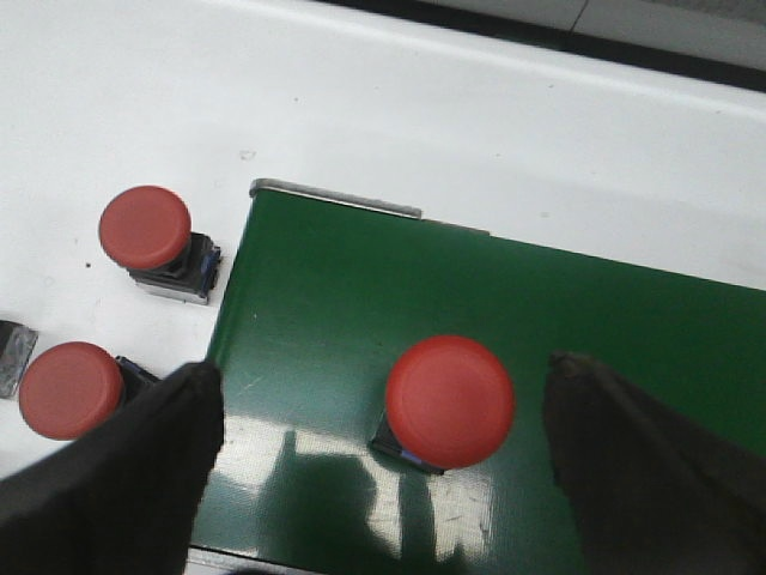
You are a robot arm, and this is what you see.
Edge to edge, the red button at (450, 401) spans 3.8 centimetres.
